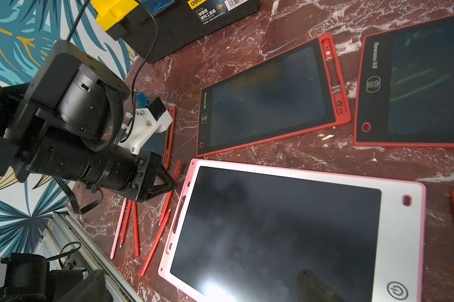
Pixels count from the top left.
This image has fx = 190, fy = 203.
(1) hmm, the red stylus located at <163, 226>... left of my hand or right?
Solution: Left.
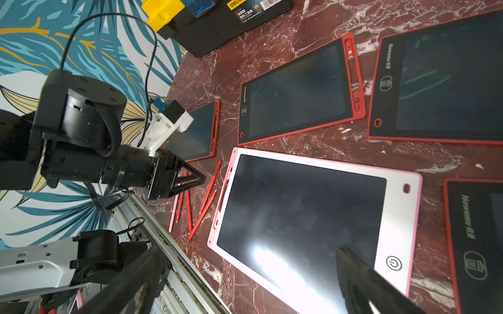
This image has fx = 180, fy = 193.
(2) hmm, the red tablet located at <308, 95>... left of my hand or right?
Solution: Right.
